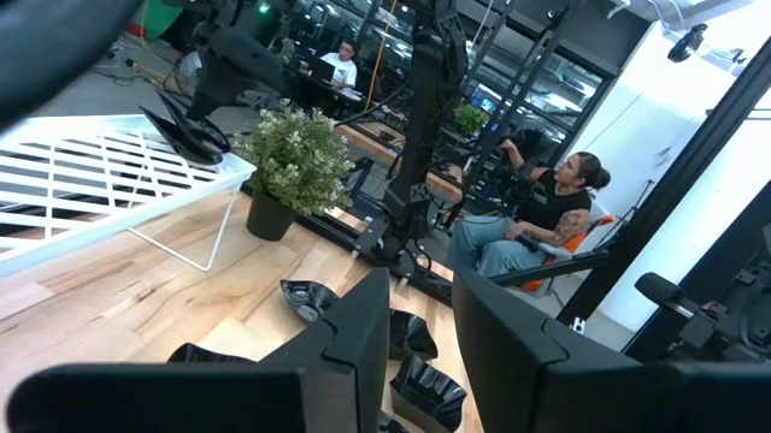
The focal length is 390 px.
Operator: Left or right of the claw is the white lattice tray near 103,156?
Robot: left
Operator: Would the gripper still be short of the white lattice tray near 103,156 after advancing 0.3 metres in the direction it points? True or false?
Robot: false
